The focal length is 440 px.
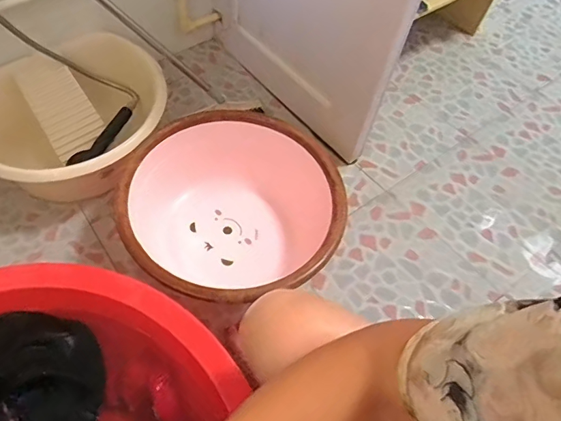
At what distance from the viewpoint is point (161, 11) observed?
1.049m

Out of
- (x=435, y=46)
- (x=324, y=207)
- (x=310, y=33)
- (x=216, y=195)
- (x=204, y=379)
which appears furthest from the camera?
(x=435, y=46)

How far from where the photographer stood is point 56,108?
0.921 metres

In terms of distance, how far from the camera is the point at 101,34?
956 mm

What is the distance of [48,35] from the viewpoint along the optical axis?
903mm

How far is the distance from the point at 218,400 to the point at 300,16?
86.7cm

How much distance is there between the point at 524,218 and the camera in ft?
3.450

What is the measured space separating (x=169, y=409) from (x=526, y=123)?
1115 millimetres

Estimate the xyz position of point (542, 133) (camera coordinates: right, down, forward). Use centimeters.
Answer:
(65.7, -20.4, 123.1)

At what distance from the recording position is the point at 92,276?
65.7 centimetres

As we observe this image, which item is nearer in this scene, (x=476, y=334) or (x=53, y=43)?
(x=476, y=334)

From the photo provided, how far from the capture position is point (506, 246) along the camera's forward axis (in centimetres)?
101.0

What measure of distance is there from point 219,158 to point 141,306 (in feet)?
1.300

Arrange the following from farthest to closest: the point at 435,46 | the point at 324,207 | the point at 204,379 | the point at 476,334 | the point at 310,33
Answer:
the point at 435,46, the point at 310,33, the point at 324,207, the point at 204,379, the point at 476,334

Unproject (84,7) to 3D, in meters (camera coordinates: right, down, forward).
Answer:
(-0.444, -0.458, 0.906)

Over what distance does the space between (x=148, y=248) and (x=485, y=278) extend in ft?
2.188

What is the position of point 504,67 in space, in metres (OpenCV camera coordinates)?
(0.646, -0.427, 1.380)

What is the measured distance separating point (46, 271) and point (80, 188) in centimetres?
30.4

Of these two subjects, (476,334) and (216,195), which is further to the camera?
(216,195)

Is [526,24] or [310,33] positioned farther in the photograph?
[526,24]

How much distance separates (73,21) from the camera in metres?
0.915

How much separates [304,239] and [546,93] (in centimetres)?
88.4

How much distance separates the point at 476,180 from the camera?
110.5 cm
